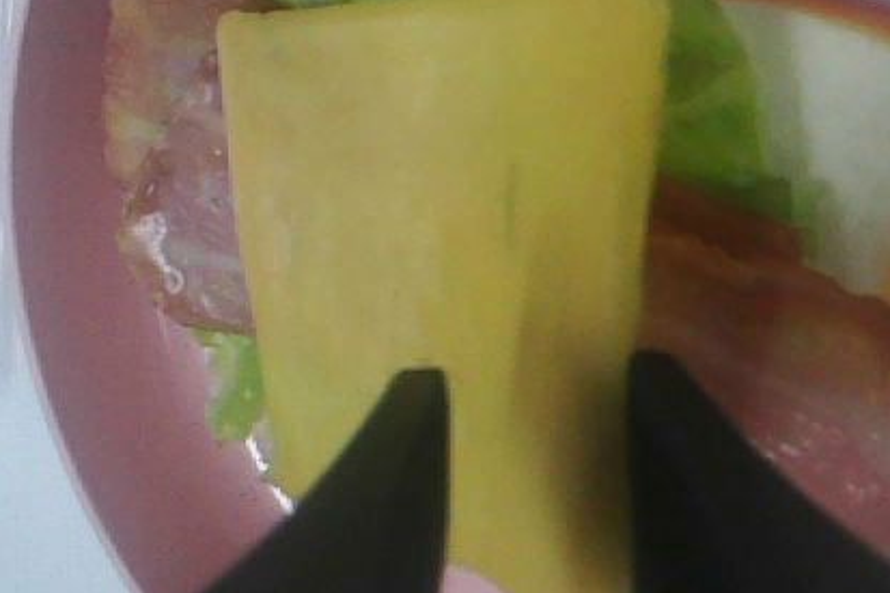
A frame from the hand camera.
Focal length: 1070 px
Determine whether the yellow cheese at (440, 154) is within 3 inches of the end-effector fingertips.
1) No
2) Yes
2
